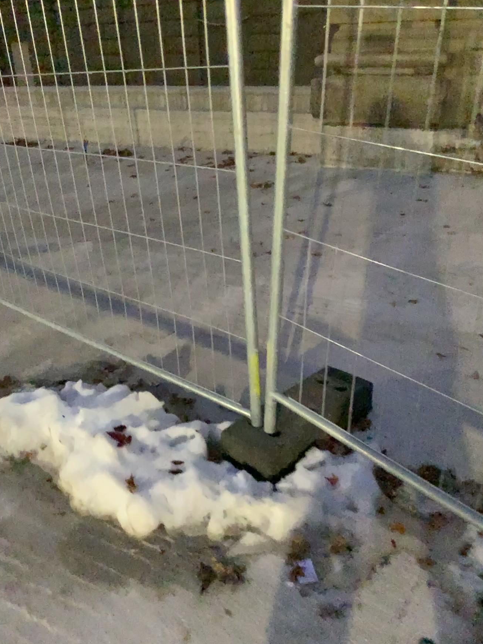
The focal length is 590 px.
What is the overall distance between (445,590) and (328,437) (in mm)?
706

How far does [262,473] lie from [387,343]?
1244mm

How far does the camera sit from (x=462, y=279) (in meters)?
3.68

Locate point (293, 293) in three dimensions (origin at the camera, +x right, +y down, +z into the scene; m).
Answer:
(0.33, -0.18, 3.71)

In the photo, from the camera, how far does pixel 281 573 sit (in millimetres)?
1714

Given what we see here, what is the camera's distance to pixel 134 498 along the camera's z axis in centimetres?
194

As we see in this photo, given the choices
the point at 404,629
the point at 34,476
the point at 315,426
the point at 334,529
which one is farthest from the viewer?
the point at 34,476

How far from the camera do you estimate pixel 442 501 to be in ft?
5.35

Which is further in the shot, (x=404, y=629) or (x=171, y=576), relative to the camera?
(x=171, y=576)

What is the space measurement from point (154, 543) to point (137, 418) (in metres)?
0.56

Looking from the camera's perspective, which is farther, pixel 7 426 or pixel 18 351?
pixel 18 351

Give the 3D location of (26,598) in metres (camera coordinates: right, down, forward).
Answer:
(-0.62, 0.79, 1.68)

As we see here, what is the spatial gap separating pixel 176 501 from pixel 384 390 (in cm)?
113

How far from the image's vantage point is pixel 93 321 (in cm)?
294

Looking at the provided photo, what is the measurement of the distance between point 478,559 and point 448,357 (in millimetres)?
1303

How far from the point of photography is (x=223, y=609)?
1.61m

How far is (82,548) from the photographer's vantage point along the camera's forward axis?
1840 millimetres

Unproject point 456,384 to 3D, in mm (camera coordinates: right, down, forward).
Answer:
(982, 288, 2670)

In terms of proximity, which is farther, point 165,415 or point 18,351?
point 18,351

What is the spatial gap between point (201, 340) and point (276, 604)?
1644 mm

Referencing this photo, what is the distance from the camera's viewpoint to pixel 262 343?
201 cm

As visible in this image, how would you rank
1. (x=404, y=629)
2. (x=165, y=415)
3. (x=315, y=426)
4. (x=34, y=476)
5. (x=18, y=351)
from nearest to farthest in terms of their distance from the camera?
(x=404, y=629), (x=315, y=426), (x=34, y=476), (x=165, y=415), (x=18, y=351)

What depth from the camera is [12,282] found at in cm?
333
